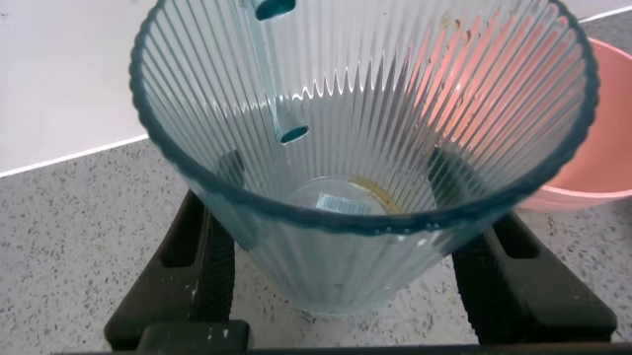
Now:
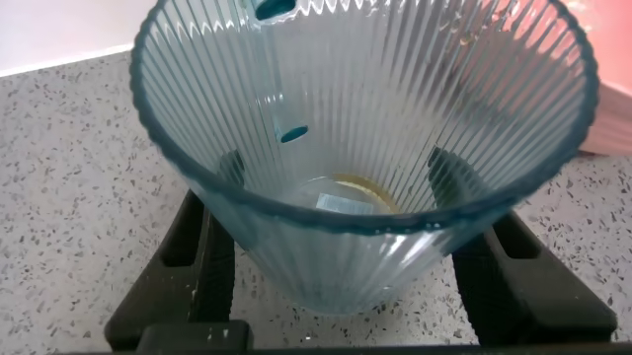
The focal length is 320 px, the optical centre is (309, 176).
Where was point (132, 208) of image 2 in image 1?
hidden
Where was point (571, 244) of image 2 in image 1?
hidden
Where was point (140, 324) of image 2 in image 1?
on the gripper
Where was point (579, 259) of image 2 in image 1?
hidden
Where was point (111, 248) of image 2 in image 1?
hidden
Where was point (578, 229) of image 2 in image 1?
hidden
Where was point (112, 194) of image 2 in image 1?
hidden
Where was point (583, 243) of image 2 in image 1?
hidden
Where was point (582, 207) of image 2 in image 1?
hidden
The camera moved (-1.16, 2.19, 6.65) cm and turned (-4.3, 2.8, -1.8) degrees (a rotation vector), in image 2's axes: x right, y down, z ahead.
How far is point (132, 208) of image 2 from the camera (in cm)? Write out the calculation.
Match in image 1: hidden, so can't triangulate
Estimated depth ≈ 18.1 cm
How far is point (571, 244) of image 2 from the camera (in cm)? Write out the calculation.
Match in image 1: hidden, so can't triangulate
Estimated depth ≈ 16.8 cm
